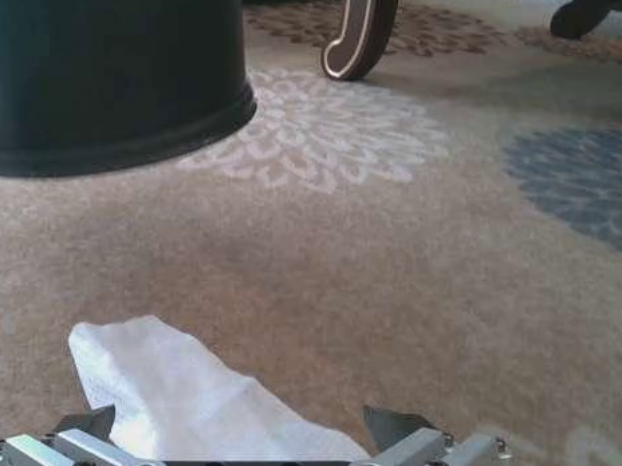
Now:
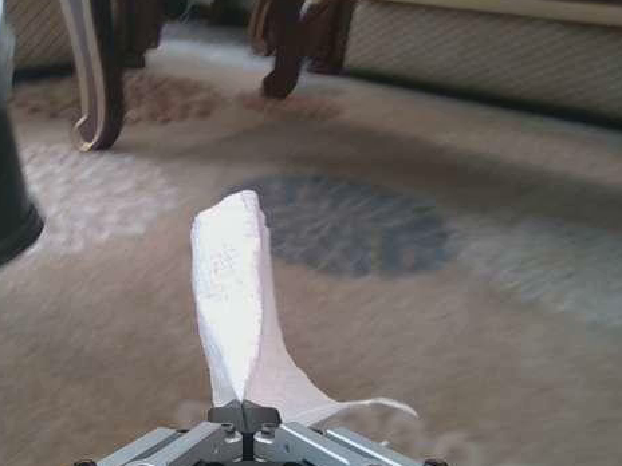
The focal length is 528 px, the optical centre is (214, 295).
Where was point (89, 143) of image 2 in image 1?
[340, 70]
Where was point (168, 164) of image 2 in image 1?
[433, 102]
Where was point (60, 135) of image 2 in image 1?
[305, 61]
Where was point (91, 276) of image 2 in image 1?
[346, 225]
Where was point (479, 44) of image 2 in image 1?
out of view
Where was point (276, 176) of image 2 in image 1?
[582, 131]
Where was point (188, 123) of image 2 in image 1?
[455, 59]
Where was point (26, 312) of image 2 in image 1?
[268, 256]
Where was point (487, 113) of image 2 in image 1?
out of view
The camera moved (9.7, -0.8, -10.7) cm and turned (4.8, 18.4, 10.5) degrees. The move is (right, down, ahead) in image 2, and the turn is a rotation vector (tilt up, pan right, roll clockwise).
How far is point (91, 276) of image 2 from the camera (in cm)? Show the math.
In image 1: (346, 225)
Lens distortion: small
Without the rotation = (346, 225) rotated by (-4.8, -18.4, -10.5) degrees = (164, 264)
Parallax in x = 164 − 91 = 73 px
Pixels from centre = 164 − 214 = -50 px
Depth = (focal length × move right − pixels from centre × move ahead) / parallax = (528 × 9.7 − (-50) × (-10.7)) / 73 = (5121.6 − 535) / 73 = 4586.6 / 73 = 62.8 cm
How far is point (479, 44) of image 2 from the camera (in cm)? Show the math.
In image 1: out of view, so can't triangulate
Depth ≈ 153.2 cm
